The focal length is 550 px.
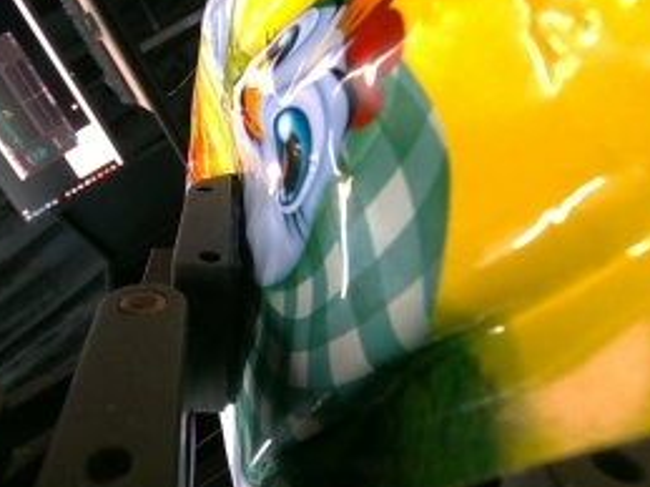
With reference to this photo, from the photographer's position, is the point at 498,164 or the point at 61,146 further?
the point at 61,146

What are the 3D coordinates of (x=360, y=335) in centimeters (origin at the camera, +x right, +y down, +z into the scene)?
(0.4, 1.1, 6.8)

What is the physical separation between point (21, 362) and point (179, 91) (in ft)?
4.104

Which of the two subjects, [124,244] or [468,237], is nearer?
[468,237]

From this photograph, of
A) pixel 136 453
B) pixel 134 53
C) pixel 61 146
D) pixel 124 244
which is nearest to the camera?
pixel 136 453

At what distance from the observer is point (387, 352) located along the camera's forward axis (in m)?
0.065

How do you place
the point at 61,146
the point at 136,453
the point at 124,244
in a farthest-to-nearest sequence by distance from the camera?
1. the point at 124,244
2. the point at 61,146
3. the point at 136,453

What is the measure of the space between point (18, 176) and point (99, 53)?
0.447m

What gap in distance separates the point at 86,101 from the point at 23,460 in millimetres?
1712

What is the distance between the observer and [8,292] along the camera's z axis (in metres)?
1.972

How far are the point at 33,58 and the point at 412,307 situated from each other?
174.4 centimetres

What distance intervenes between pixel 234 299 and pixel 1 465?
0.042 metres

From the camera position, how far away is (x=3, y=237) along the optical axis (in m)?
1.915

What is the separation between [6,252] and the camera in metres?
1.930

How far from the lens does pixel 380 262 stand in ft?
0.216

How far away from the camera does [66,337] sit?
2.102 meters

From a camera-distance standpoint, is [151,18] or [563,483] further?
[151,18]

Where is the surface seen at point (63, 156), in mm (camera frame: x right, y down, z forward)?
(-796, -264, 1567)

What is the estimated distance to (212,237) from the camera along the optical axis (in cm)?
9.5

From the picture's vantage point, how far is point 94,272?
6.837 ft

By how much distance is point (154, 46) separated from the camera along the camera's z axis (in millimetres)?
1656

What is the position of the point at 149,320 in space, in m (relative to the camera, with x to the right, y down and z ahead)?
(-0.024, 0.011, 0.073)

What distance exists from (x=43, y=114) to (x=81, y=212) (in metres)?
0.321
